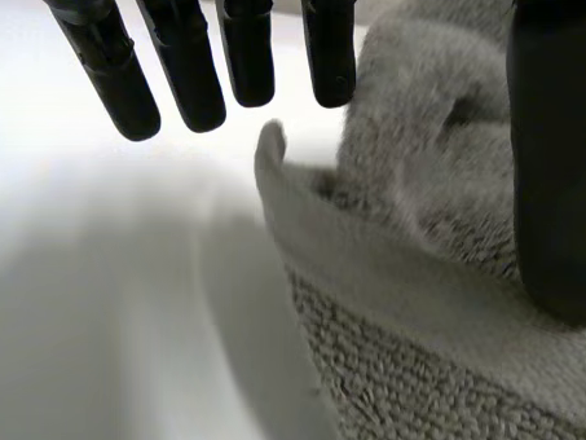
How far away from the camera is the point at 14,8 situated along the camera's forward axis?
17.80 inches

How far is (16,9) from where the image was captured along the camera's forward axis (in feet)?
1.475

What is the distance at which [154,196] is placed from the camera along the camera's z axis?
0.255 m

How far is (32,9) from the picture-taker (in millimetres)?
459

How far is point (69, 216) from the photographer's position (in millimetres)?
229

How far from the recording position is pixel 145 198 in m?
0.252

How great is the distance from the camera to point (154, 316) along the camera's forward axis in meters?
0.193
